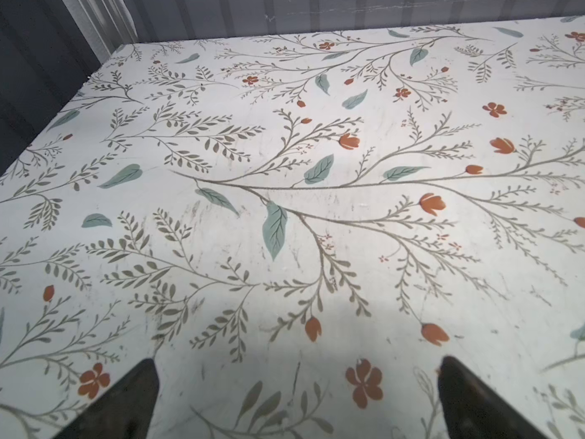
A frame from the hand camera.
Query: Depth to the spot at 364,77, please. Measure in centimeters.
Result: 25.6 centimeters
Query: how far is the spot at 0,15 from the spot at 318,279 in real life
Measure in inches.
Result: 14.7 inches
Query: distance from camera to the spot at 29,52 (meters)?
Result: 0.290 meters
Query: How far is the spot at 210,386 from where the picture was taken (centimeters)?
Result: 13.1 centimeters
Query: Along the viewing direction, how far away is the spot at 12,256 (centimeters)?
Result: 18.5 centimeters
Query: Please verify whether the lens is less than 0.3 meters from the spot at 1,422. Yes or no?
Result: yes
